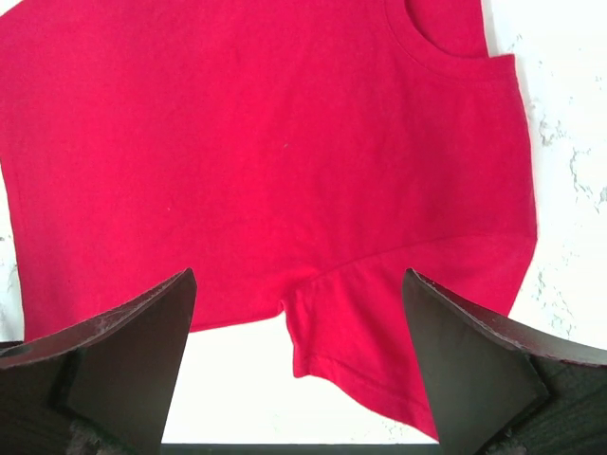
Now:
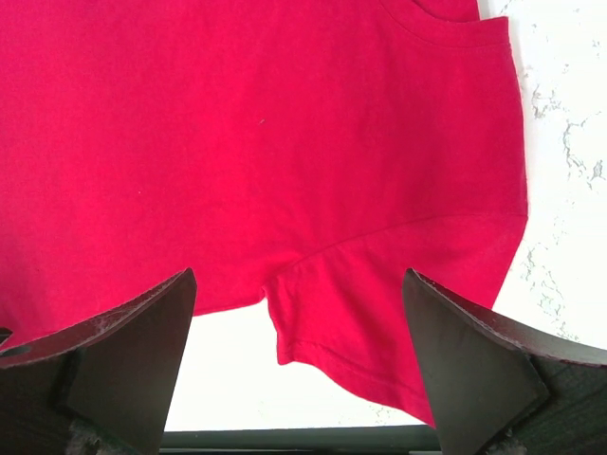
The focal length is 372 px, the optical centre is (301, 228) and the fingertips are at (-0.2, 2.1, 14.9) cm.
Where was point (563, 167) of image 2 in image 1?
[571, 191]
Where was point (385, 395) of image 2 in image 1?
[398, 411]
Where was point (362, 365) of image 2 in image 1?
[376, 380]
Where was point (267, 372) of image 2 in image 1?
[283, 385]
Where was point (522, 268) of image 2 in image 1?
[532, 288]
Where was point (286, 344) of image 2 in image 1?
[302, 358]
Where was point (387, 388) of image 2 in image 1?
[400, 403]
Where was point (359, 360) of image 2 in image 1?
[373, 375]
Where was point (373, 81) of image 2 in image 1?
[390, 111]
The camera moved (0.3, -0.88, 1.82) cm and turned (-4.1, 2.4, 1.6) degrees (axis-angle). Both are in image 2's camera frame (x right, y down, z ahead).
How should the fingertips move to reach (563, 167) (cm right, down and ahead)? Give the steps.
Match in image 1: (571, 191)
Lens distortion: small
With the camera's turn undone = (571, 191) rotated by (4.1, -2.4, -1.6) degrees = (549, 158)
Parallax in x = 549 − 563 = -14 px
Pixels from centre = 549 − 301 = 248 px
Depth = (focal length × move right − pixels from centre × move ahead) / parallax = (372 × 0.3 − 248 × 1.82) / (-14) = (111.6 − 451.36) / (-14) = -339.76 / (-14) = 24.3 cm
Right of the camera ≈ 17.4 cm
Down from the camera ≈ -4.0 cm
Offset = (right, down, depth) − fingertips = (17.4, -4.0, 24.3) − (-0.2, 2.1, 14.9) = (17.6, -6.1, 9.4) cm
Between the fingers? no
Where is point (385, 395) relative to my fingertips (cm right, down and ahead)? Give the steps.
Match in image 1: (398, 411)
Lens distortion: small
With the camera's turn undone = (398, 411) rotated by (4.1, -2.4, -1.6) degrees = (383, 375)
Parallax in y = 375 − 395 = -20 px
Pixels from centre = 375 − 228 = 147 px
Depth = (focal length × move down − pixels from centre × move ahead) / parallax = (372 × (-0.88) − 147 × 1.82) / (-20) = (-327.36 − 267.54) / (-20) = -594.9 / (-20) = 29.7 cm
Right of the camera = (x − centre x) × depth / focal length = (385 − 301) × 29.7 / 372 = 6.7 cm
Down from the camera = (y − centre y) × depth / focal length = (395 − 228) × 29.7 / 372 = 13.3 cm
Offset = (right, down, depth) − fingertips = (6.7, 13.3, 29.7) − (-0.2, 2.1, 14.9) = (6.9, 11.2, 14.8) cm
Between the fingers? no
